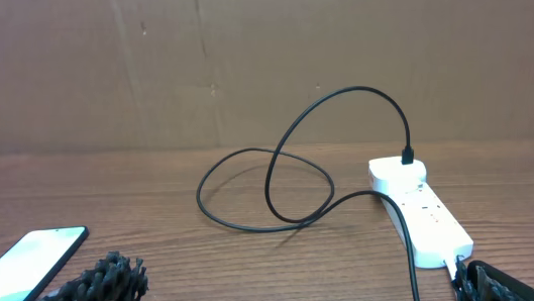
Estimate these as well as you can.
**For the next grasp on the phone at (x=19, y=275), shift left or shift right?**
left

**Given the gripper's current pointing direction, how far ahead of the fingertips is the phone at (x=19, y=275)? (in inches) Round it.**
7 inches

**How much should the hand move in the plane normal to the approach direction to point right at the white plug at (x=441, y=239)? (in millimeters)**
138 millimeters to the right; 145 millimeters down

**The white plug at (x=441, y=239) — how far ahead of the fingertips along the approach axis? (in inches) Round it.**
8 inches

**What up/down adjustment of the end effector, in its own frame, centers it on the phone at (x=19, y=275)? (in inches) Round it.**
7 inches down

